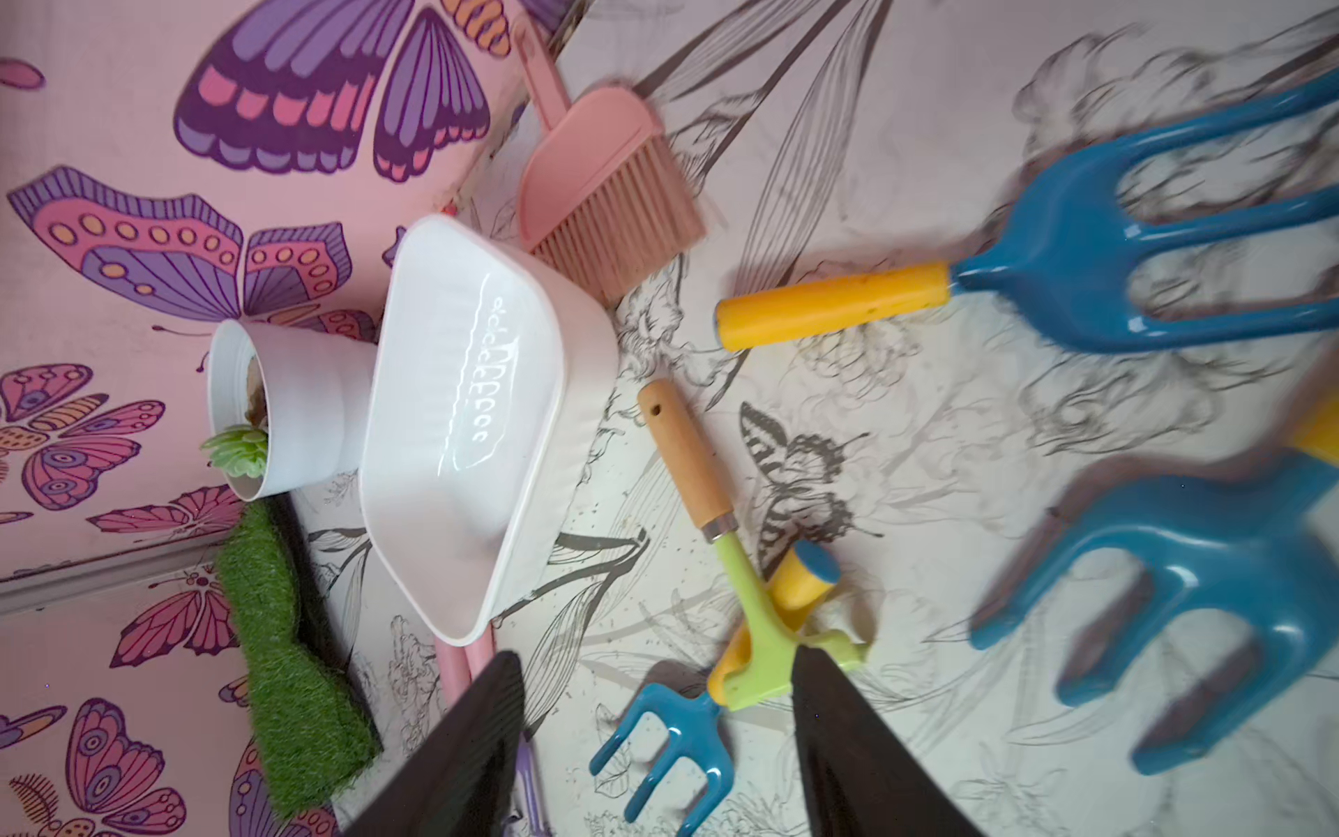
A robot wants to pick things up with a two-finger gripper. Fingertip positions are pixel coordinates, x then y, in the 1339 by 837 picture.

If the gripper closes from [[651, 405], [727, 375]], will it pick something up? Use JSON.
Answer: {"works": false, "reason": "off_balance"}

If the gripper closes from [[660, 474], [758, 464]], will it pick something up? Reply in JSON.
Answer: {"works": true}

